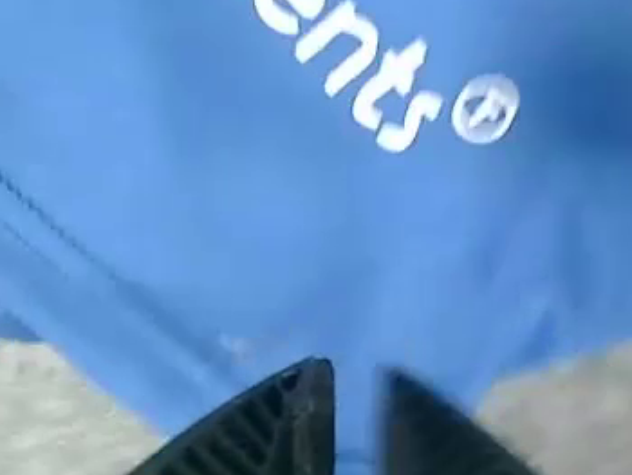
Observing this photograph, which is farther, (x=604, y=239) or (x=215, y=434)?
(x=604, y=239)

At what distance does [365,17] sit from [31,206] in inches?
3.59

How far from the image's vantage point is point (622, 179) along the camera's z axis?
0.18 meters

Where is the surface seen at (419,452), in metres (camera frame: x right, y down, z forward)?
(0.014, 0.029, 0.109)

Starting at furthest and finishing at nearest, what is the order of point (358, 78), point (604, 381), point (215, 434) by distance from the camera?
1. point (604, 381)
2. point (358, 78)
3. point (215, 434)

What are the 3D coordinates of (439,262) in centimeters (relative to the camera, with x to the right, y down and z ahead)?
(3.0, 0.6, 19.5)

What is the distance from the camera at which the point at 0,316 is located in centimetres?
21.4

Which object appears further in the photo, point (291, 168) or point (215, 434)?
point (291, 168)

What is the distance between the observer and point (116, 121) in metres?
0.19

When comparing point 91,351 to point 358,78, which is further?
point 91,351

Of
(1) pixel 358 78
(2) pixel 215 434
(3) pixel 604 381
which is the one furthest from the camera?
(3) pixel 604 381

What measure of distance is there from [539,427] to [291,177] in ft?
0.31

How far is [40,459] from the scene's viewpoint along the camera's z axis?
9.18 inches

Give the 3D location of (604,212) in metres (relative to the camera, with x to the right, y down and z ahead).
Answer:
(0.067, -0.006, 0.186)

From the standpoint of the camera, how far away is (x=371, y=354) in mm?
206

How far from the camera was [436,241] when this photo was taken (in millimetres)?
193

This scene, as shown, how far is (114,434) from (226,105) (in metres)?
0.10

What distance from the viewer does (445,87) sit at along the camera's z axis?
17.9 cm

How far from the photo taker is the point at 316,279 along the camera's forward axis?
20.0cm

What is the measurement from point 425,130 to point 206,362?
3.24 inches

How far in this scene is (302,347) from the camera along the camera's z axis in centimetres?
20.8

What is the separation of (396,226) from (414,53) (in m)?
0.04

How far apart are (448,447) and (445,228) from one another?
89mm
